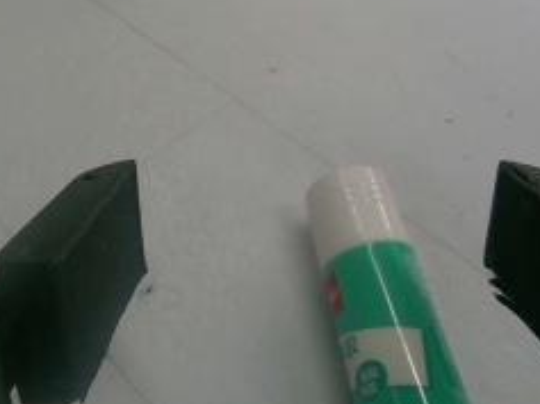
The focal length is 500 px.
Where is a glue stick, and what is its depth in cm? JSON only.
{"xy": [386, 320], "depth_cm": 11.6}
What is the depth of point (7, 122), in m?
0.186
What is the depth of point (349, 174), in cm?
14.5
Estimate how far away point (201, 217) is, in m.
0.162
